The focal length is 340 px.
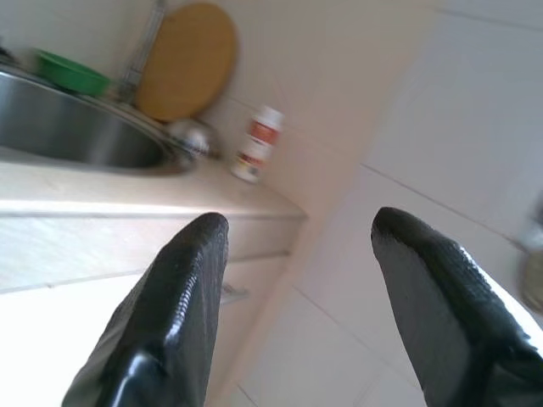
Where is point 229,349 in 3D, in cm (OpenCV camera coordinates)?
(-8.2, 28.8, 65.4)

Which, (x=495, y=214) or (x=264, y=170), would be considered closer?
(x=495, y=214)

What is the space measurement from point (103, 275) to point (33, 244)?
0.255 ft

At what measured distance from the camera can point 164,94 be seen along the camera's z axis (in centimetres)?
78.6

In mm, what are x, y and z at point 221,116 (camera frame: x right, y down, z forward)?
(-113, -183, 770)

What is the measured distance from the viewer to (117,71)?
0.837 metres

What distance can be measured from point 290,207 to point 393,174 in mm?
177

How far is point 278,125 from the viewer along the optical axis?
0.614 metres

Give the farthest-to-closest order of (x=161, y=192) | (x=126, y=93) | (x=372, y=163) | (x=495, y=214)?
(x=126, y=93)
(x=372, y=163)
(x=495, y=214)
(x=161, y=192)

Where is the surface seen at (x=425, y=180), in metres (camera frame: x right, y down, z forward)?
(0.234, -0.028, 0.528)

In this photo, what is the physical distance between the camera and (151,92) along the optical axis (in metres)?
0.797

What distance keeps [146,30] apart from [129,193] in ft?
2.184

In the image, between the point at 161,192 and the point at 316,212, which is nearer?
the point at 161,192

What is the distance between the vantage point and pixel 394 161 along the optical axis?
1.817 feet

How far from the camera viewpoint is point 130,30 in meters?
0.814

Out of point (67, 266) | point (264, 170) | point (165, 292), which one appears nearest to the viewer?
point (165, 292)

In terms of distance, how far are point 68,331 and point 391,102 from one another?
53.7 centimetres

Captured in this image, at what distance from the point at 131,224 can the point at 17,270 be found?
9.1cm

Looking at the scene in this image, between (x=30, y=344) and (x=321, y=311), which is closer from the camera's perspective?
(x=30, y=344)

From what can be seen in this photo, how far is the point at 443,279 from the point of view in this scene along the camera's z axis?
64 millimetres

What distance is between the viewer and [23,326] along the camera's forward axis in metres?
0.297

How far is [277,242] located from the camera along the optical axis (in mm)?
568

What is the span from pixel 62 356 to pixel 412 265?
392 mm
